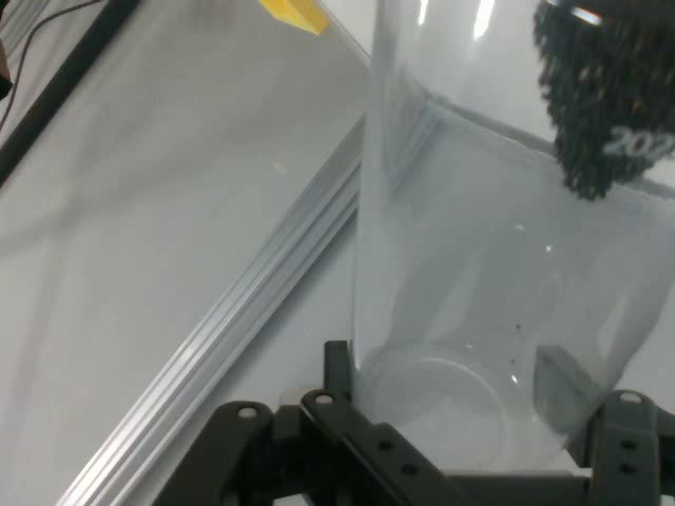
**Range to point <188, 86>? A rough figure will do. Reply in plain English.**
Maybe 140 cm.

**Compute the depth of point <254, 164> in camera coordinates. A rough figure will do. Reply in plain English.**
118 cm.

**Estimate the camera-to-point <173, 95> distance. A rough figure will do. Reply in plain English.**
Around 142 cm.

